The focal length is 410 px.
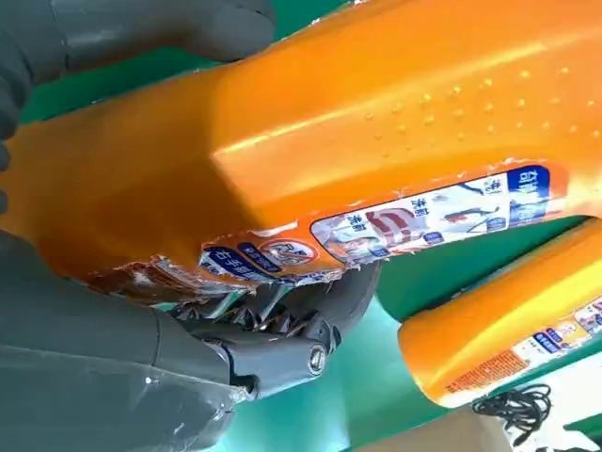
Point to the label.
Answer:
(394, 221)

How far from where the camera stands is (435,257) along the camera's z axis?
211mm

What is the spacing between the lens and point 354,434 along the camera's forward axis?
14.36 inches

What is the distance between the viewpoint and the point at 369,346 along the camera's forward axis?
26.1 cm

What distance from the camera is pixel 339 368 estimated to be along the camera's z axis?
275 millimetres

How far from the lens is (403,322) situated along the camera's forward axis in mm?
248

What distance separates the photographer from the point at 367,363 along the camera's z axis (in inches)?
10.89

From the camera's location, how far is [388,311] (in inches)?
9.39
